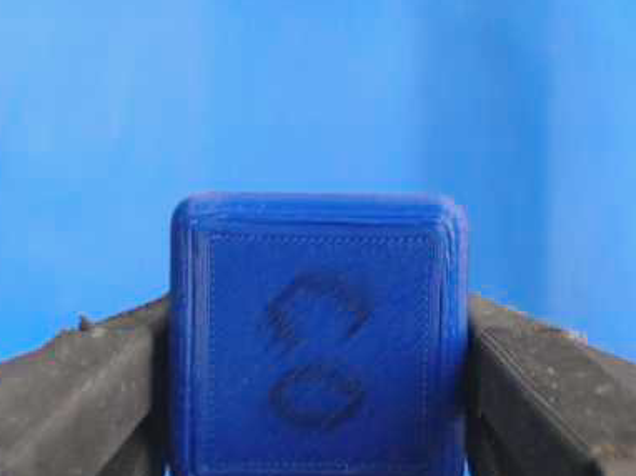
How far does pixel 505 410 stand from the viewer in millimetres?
126

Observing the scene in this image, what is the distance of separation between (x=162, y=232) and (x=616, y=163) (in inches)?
8.25

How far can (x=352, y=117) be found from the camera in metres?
0.493

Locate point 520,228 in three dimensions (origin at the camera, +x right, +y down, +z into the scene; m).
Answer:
(0.090, -0.004, 0.475)

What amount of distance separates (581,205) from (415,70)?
0.329 ft

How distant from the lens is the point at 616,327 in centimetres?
45.8

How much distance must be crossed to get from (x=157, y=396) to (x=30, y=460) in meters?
0.045

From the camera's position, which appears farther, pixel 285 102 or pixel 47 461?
pixel 285 102

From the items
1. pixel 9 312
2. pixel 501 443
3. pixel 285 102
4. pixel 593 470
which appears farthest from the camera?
pixel 285 102

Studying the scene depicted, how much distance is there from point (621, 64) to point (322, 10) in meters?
0.146

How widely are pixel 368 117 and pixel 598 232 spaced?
11.6 centimetres

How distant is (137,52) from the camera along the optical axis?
50.0cm

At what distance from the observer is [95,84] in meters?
0.493

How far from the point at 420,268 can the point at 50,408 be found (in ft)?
0.172

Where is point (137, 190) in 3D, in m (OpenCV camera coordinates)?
(-0.081, -0.021, 0.473)

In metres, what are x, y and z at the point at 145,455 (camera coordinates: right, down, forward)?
(-0.023, 0.029, 0.139)

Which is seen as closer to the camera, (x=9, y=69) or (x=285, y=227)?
(x=285, y=227)

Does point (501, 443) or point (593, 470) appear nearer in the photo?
point (593, 470)

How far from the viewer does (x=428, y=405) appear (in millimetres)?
138

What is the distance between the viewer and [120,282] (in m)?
0.455

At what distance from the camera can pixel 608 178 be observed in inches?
19.16

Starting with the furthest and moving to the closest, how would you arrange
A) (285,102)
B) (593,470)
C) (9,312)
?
1. (285,102)
2. (9,312)
3. (593,470)

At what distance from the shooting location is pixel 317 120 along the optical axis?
492mm
